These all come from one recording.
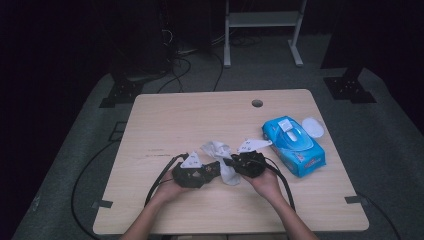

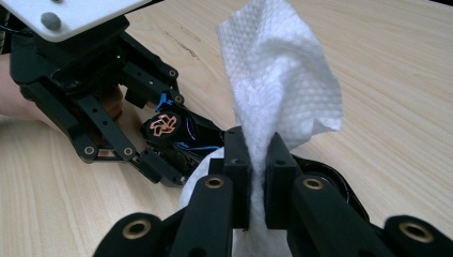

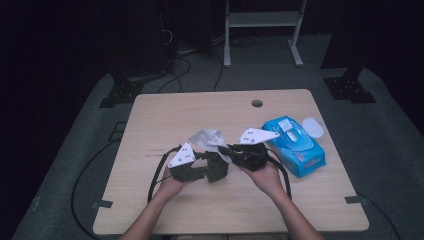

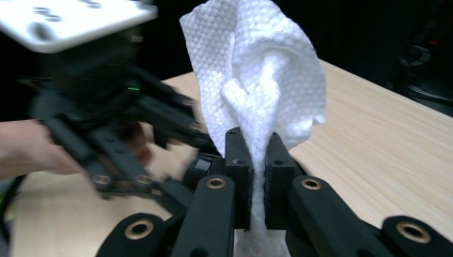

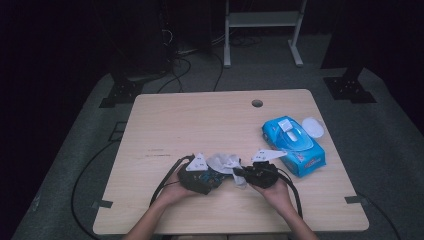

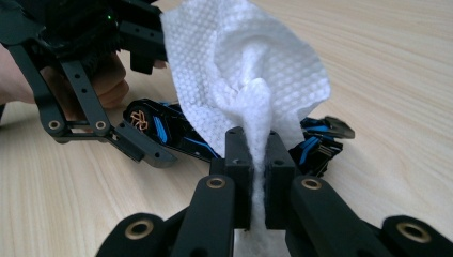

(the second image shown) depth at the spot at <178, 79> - 27.0 cm
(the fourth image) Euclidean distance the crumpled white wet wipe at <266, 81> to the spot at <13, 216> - 32.2 cm
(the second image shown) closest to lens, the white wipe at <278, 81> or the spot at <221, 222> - The spot at <221, 222>
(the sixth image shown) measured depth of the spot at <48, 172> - 20.5 cm
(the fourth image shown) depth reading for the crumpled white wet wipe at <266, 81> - 9.5 cm
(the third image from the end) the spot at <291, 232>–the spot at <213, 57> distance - 9.5 cm
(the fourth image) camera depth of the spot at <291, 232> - 7.2 cm
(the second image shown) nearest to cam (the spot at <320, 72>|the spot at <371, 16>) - The spot at <320, 72>
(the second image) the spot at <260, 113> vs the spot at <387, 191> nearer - The spot at <260, 113>
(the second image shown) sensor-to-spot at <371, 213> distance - 15.7 cm
